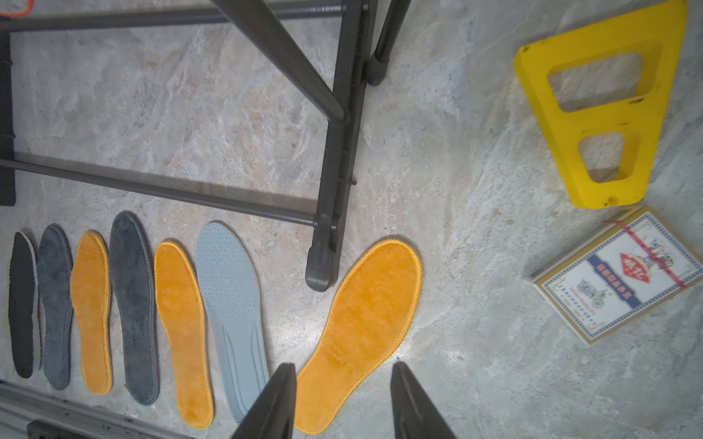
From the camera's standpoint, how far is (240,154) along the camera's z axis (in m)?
0.291

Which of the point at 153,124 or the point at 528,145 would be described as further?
the point at 153,124

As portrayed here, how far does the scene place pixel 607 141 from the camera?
19.4 centimetres

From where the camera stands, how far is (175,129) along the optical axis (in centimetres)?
31.4

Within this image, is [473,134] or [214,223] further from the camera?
[214,223]

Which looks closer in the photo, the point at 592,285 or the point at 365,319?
the point at 592,285

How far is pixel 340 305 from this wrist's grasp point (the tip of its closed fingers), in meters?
0.173

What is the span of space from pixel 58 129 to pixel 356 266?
0.498 metres

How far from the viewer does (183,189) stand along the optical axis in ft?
1.044

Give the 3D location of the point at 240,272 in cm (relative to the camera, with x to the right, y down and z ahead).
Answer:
(-12.3, 4.6, 30.2)

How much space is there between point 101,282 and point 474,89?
0.535m

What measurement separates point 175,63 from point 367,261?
0.329 m

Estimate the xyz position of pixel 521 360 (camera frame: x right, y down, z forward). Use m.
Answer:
(0.165, 0.109, 0.224)

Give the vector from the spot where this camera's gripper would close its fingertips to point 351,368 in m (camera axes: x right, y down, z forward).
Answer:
(0.011, 0.088, 0.174)

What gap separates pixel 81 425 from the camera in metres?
0.412

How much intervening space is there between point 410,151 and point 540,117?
0.337ft

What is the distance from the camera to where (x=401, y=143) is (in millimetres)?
238

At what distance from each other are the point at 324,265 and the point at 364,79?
0.171 m

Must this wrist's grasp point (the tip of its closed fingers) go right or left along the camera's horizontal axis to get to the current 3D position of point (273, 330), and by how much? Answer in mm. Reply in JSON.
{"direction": "left", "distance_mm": 81}

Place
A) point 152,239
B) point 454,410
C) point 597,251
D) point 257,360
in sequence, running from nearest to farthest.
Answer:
1. point 597,251
2. point 454,410
3. point 257,360
4. point 152,239

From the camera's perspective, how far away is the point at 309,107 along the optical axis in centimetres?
26.2

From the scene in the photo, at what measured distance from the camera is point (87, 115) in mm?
357

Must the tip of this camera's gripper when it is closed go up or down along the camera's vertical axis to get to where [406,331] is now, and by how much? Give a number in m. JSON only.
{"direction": "down", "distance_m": 0.043}

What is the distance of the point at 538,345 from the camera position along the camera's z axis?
0.719ft

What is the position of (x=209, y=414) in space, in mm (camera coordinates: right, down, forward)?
(-176, 228, 331)

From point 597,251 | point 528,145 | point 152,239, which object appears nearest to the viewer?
point 597,251

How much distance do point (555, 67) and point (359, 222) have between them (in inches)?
7.71
